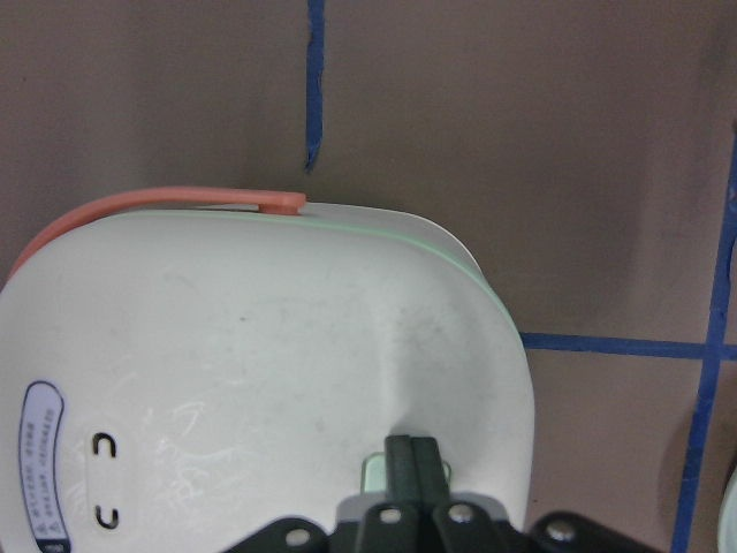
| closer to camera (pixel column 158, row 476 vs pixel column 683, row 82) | pixel column 158, row 476 |
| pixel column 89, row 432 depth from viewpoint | 16.4 cm |
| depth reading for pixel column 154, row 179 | 34.1 cm |
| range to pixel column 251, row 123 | 32.6 cm |
